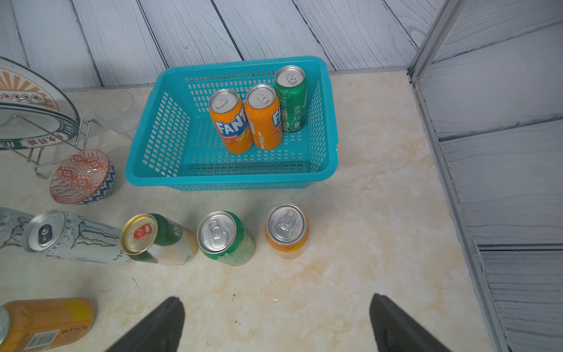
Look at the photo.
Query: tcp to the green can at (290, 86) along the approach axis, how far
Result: Still 32.5 cm.
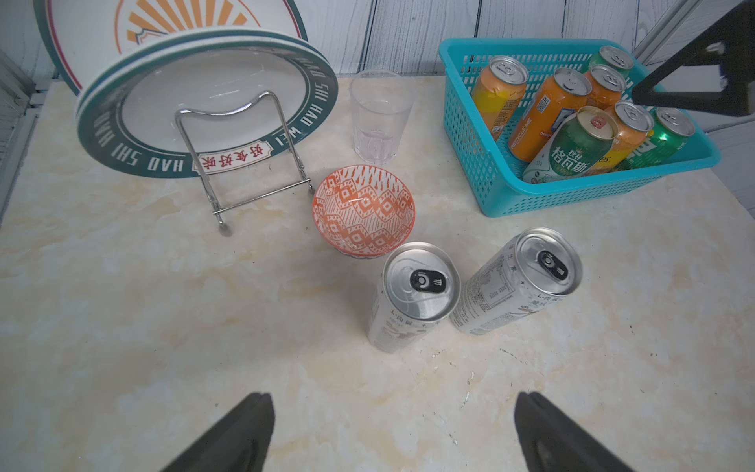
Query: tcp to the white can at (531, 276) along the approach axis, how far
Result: Still 10.0 cm.
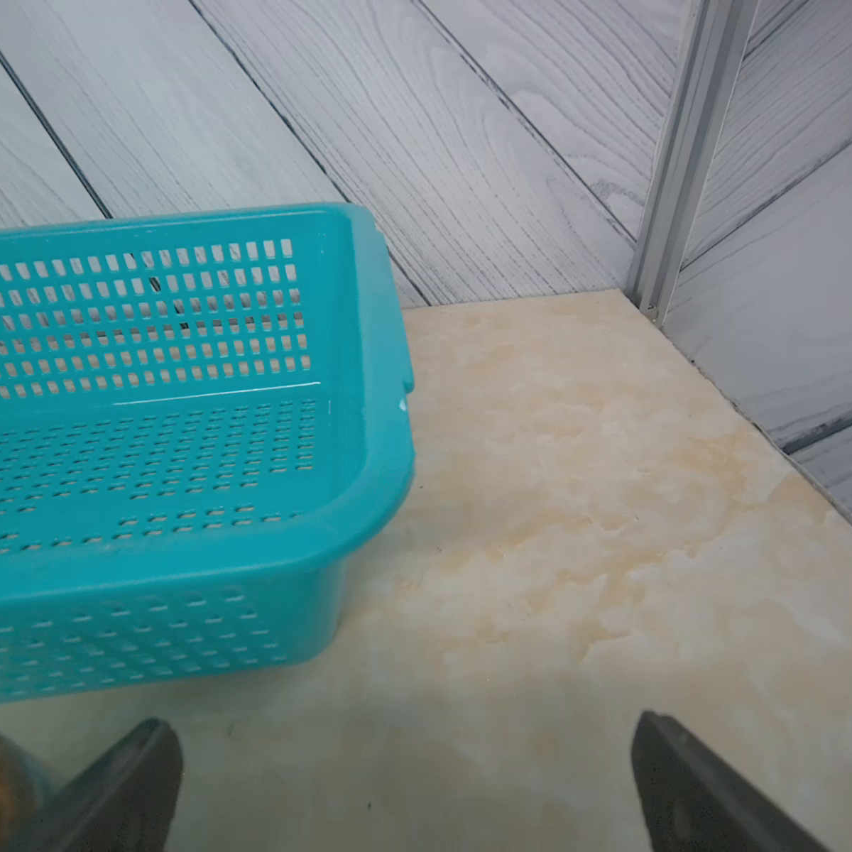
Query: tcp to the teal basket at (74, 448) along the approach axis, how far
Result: Still 19.6 cm.
